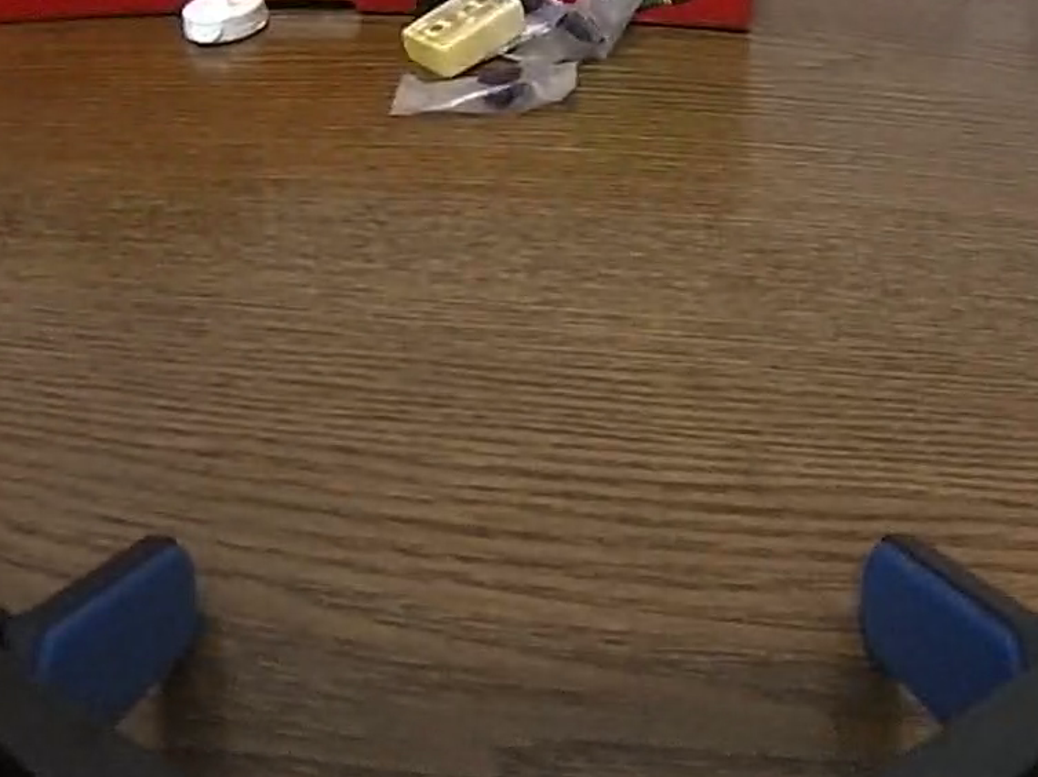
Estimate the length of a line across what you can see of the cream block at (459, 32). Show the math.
Physical size ≈ 3.7 cm
Edge pixels: (407, 59), (519, 2)
Apparent size = sqrt((519 - 407)^2 + (59 - 2)^2) = 126 px
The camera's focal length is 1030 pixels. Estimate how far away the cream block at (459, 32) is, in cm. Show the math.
Depth = focal length * physical size / apparent size = 1030 * 3.7 / 126 = 30.2 cm
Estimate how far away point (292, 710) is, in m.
0.137
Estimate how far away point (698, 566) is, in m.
0.158
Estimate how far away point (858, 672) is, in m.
0.142
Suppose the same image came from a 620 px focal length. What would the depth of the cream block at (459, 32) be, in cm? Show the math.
Depth = focal length * physical size / apparent size = 620 * 3.7 / 126 = 18.2 cm
